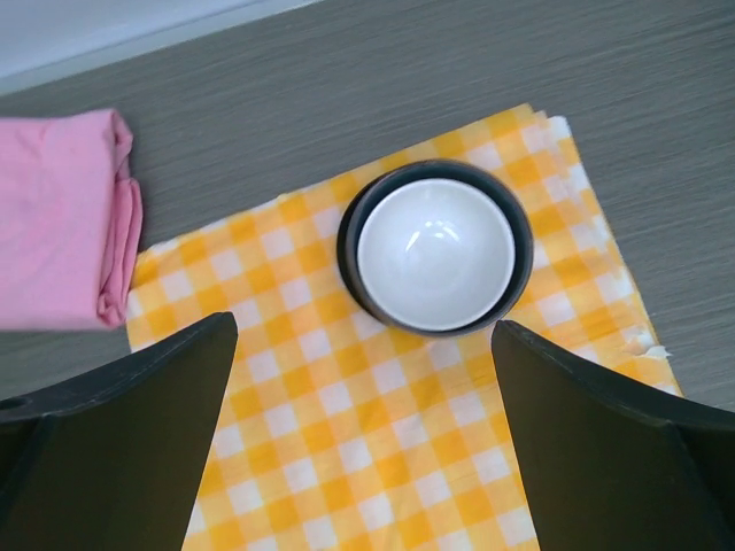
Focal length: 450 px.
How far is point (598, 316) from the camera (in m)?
0.379
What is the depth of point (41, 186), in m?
0.431
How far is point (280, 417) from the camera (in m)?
0.395
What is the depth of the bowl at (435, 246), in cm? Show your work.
Real span ≈ 13.7 cm
Opposite edges: (435, 160), (435, 336)
Span in the image = 336 − 160 = 176 px
Depth = focal length × real span ÷ span in the image = 450 × 13.7 ÷ 176 = 35.0 cm
